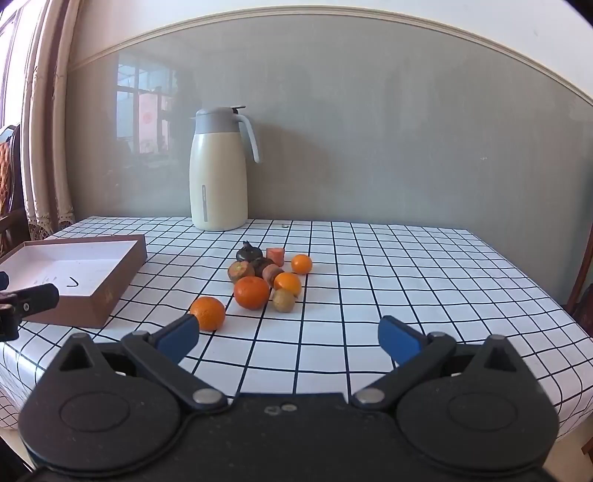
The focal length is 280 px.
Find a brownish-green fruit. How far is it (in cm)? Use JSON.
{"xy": [282, 300], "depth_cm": 32.5}
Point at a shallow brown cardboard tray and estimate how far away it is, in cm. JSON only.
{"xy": [89, 312], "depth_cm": 26.4}
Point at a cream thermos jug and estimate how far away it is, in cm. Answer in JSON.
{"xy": [217, 159], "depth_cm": 55.1}
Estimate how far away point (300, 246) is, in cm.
53.7
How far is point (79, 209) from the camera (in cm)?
76.9
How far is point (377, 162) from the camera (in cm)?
63.8
